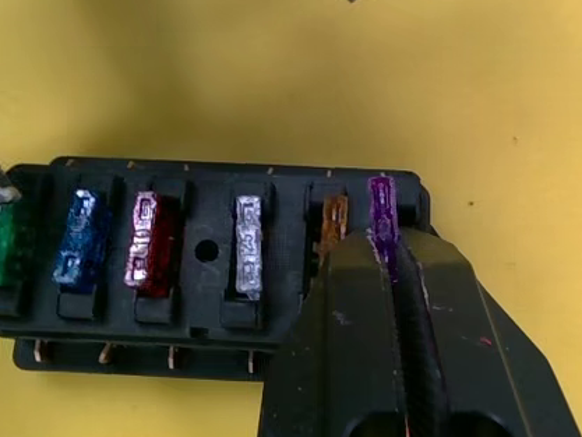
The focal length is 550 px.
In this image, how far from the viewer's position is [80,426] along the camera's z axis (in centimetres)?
13.1

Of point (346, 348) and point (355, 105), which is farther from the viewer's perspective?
point (355, 105)

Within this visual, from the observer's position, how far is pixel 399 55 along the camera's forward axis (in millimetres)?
145

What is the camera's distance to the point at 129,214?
0.12 metres

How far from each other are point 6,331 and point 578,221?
130mm

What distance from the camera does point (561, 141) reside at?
0.443 feet

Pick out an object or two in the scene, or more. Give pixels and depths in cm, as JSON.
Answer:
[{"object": "amber fuse", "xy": [332, 221], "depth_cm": 10.6}, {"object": "red fuse", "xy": [150, 242], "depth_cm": 10.5}, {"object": "purple fuse", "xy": [380, 210], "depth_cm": 10.0}, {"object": "blue fuse", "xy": [78, 236], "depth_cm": 10.7}, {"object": "pale fuse", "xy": [249, 246], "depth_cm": 10.4}]

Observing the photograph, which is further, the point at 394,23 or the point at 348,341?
the point at 394,23

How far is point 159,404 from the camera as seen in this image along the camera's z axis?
13.0 cm

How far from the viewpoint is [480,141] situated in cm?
13.7

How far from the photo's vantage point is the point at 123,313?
0.360 feet

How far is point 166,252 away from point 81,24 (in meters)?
0.08

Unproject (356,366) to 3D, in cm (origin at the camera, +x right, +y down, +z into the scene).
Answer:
(0.8, 1.7, 6.2)

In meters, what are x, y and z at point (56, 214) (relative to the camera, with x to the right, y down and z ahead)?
(-0.048, -0.001, 0.116)

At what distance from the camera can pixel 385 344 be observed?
0.210ft

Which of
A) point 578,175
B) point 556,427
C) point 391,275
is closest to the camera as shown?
point 556,427

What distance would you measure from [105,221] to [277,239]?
3.5 centimetres
